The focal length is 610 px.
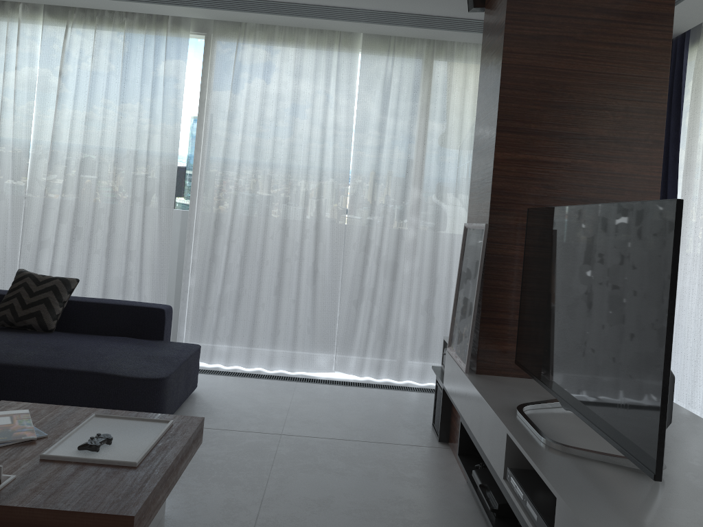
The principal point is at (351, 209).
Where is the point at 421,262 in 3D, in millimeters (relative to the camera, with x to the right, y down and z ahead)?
(528, 398, 4550)

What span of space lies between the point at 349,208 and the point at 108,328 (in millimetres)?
1829

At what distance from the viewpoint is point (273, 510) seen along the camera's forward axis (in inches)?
94.2

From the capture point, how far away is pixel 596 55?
2851mm

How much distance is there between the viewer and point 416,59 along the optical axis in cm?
450

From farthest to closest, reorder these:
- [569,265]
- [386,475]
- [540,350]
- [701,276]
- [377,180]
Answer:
1. [377,180]
2. [701,276]
3. [386,475]
4. [540,350]
5. [569,265]

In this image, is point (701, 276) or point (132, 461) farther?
point (701, 276)

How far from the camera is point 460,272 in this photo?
3.29 meters

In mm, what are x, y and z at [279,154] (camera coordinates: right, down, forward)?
(-542, -415, 4539)

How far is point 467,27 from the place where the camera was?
13.6ft

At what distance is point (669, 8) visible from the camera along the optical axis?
9.38ft

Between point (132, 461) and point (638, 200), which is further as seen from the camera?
point (638, 200)

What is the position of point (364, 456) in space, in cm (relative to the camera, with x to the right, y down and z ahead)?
(7, 123, 302)

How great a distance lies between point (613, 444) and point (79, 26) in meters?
4.51

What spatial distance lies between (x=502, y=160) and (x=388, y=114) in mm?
1819

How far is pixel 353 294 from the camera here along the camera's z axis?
451 centimetres

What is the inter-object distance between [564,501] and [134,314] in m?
3.04

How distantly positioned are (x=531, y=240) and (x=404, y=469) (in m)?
1.26

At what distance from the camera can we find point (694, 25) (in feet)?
12.3

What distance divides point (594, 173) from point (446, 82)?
6.15 ft

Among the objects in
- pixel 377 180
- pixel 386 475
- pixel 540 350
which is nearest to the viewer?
pixel 540 350

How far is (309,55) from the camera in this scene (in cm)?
456

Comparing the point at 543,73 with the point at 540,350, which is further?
the point at 543,73
